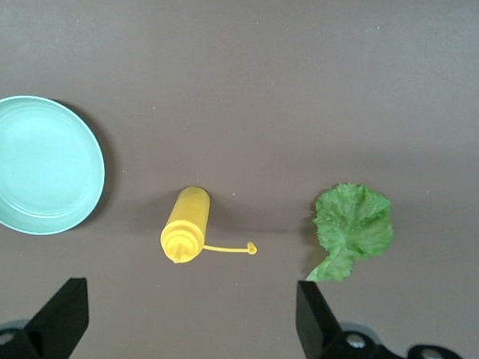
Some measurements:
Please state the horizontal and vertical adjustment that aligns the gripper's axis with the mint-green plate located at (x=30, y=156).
0.253 metres left, then 0.023 metres up
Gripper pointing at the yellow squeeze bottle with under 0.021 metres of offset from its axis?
nope
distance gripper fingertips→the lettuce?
0.408 metres
